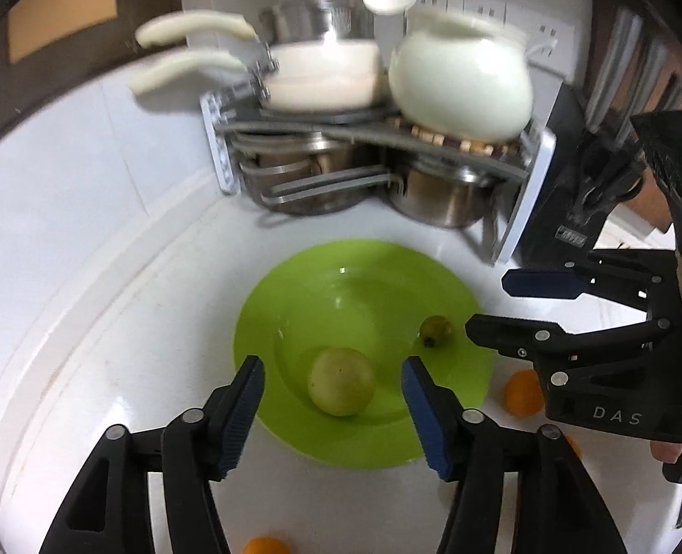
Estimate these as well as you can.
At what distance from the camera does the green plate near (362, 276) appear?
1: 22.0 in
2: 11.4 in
2: 11.4 in

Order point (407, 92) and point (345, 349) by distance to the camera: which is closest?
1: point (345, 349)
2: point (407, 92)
1: point (345, 349)

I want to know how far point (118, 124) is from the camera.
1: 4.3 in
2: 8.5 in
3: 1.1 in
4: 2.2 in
2: 8.5 in

